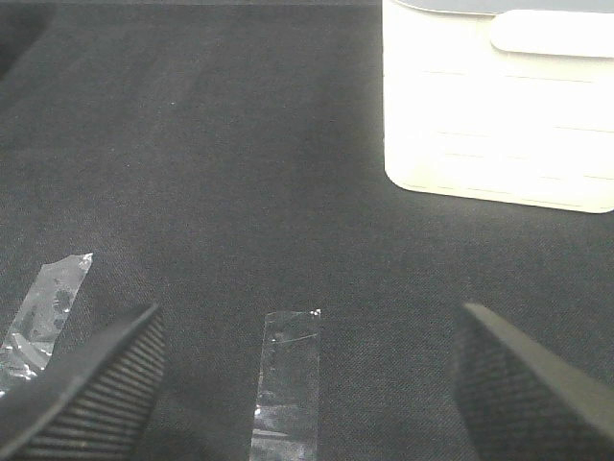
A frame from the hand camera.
Compute the depth of the white basket at (499,126) in camera coordinates. [cm] Answer: 37.8
Of the surface at (113,160) and the surface at (133,239), which one is farther from the camera? Answer: surface at (113,160)
nearer the camera? the surface at (108,128) or the surface at (145,32) Answer: surface at (108,128)
Find the distance between the surface at (36,176) and the camera. [cm] Answer: 50.5
Report the depth value at the surface at (38,75). [cm] Answer: 61.9
At what distance from the camera does the surface at (237,349) appear (cm)? Answer: 37.4
What distance is there between the white basket at (499,126) and the surface at (113,160) (cm)? Answer: 38.2
